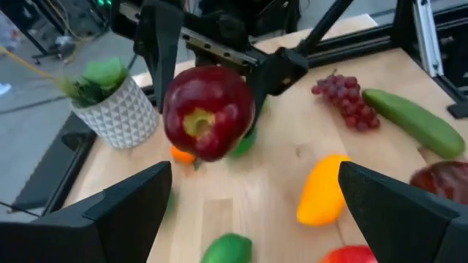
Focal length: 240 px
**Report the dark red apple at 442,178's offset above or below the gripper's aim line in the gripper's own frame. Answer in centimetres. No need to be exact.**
down 7 centimetres

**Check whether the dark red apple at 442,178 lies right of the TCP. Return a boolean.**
true

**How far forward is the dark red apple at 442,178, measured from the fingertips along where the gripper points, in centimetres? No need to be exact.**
12 centimetres

